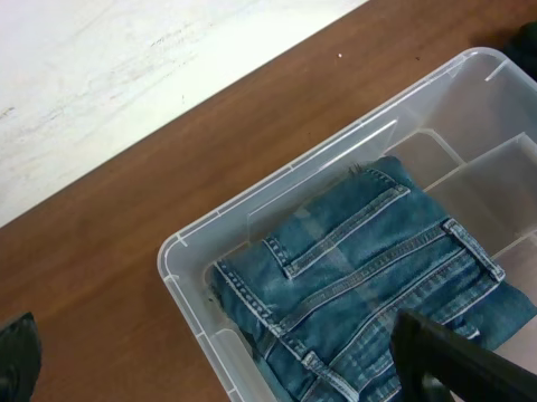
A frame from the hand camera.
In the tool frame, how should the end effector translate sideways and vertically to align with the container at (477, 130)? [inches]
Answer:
Move 11.6 in to the right and 1.3 in down.
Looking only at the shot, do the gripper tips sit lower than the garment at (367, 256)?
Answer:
Yes.
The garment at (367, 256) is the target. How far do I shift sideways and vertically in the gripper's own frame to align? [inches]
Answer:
The alignment correction needed for the garment at (367, 256) in gripper coordinates is 5.6 in to the right and 4.9 in down.
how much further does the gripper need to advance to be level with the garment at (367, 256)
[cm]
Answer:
Roughly 21.6 cm ahead of the tips.
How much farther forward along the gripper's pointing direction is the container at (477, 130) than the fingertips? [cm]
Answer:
Roughly 33.1 cm.
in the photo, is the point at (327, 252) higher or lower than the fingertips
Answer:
The point at (327, 252) is higher in the photo.
